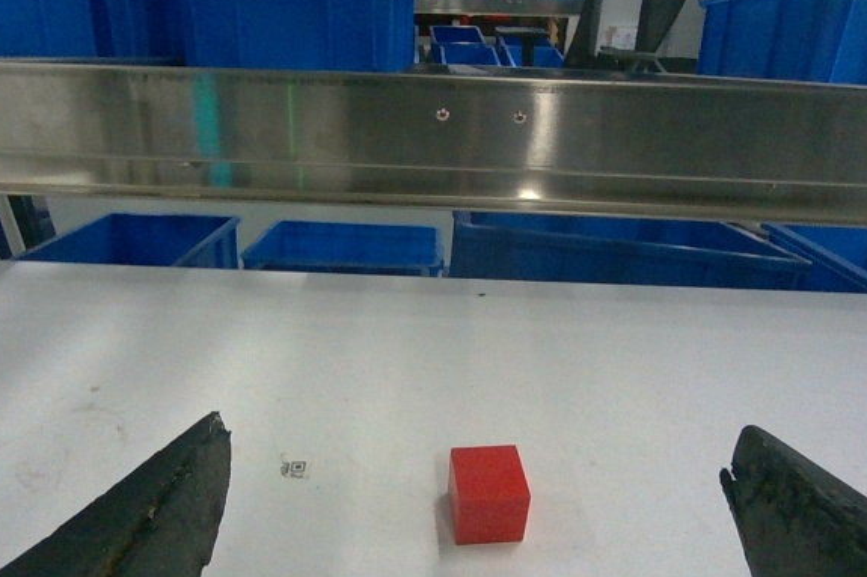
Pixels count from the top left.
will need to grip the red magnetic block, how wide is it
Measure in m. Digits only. 0.039
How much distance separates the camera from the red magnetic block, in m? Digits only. 0.295
